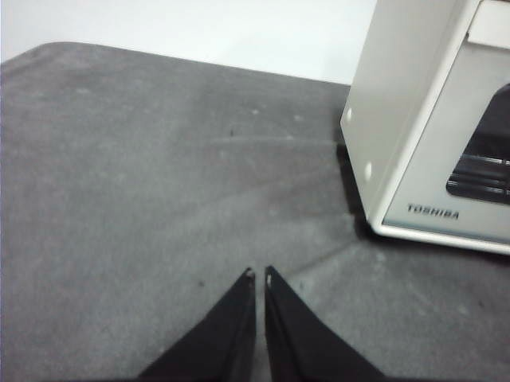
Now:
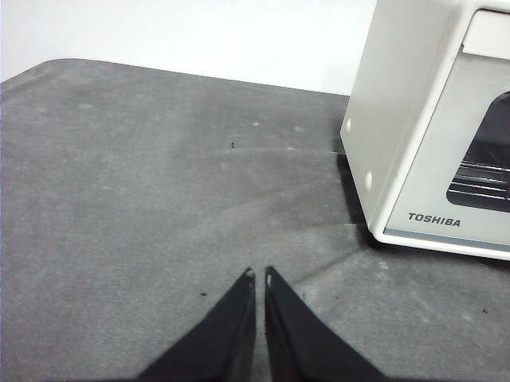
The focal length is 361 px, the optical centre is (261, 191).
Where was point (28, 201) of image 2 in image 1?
[25, 187]
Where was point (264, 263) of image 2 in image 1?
[263, 255]
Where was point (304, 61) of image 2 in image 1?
[306, 48]
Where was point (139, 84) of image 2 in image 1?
[137, 69]
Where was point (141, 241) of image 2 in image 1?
[139, 229]
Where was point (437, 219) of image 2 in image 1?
[436, 211]
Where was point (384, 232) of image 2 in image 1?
[383, 224]
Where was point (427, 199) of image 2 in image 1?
[426, 191]
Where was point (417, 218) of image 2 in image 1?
[416, 210]
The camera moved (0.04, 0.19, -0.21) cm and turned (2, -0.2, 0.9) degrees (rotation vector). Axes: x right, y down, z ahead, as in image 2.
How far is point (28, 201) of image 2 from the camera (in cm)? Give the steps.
Match in image 1: (25, 187)
Lens distortion: small
Without the rotation = (25, 187) rotated by (-2, 0.2, -0.9) degrees = (27, 203)
Parallax in y = 203 - 201 = 2 px, too small to triangulate
Estimated depth ≈ 32.0 cm
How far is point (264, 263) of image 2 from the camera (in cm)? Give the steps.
Match in image 1: (263, 255)
Lens distortion: small
Without the rotation = (263, 255) rotated by (-2, 0.2, -0.9) degrees = (265, 268)
Parallax in y = 268 - 263 = 5 px, too small to triangulate
Estimated depth ≈ 29.4 cm
